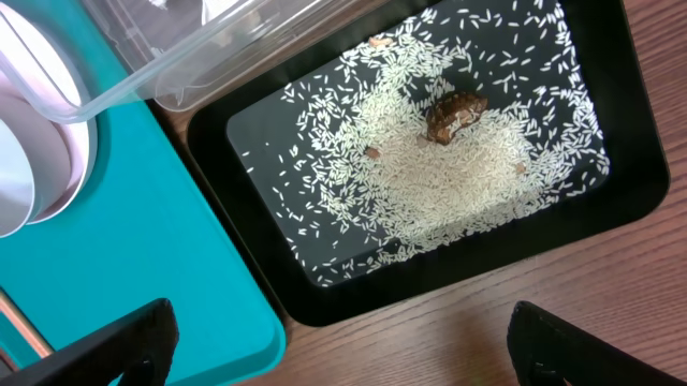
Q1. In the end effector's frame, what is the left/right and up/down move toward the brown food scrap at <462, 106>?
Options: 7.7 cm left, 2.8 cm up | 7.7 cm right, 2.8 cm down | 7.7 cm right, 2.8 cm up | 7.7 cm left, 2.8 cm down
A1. 7.7 cm right, 2.8 cm up

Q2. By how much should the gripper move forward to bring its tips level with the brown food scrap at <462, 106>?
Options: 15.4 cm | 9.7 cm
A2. 15.4 cm

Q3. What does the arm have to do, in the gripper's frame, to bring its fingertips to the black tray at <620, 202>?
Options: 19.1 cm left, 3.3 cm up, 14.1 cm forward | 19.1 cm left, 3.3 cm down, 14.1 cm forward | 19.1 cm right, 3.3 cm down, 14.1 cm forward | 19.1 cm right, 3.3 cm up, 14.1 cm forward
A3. 19.1 cm right, 3.3 cm down, 14.1 cm forward

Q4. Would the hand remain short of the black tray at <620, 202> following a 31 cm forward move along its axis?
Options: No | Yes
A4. No

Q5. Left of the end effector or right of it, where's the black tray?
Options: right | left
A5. right

